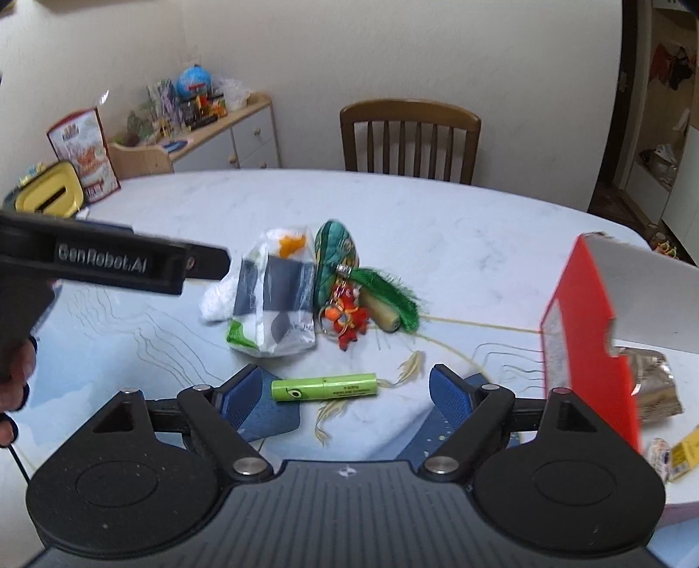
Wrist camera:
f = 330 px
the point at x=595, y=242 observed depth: 20.5 cm
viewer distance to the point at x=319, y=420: 23.2 cm
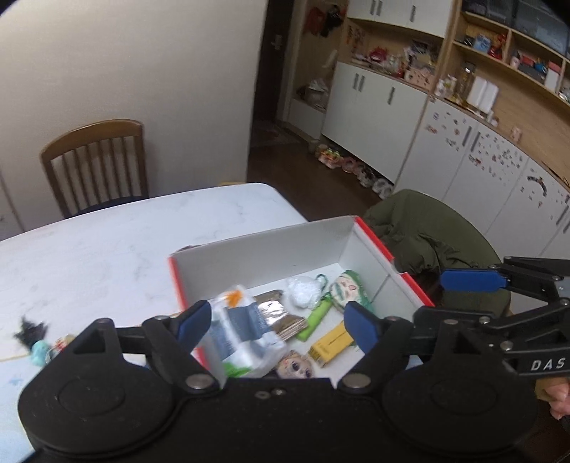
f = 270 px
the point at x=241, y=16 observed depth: 81.1 cm
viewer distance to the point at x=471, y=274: 16.1 cm
